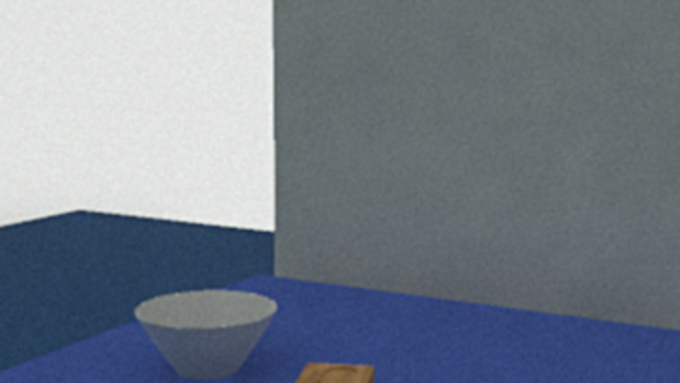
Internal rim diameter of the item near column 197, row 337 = 143 millimetres
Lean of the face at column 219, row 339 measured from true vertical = 29 deg
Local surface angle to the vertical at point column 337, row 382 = 89 deg
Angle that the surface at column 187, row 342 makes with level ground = 60 deg
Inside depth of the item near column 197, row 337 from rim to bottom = 62 millimetres
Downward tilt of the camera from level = 9 deg
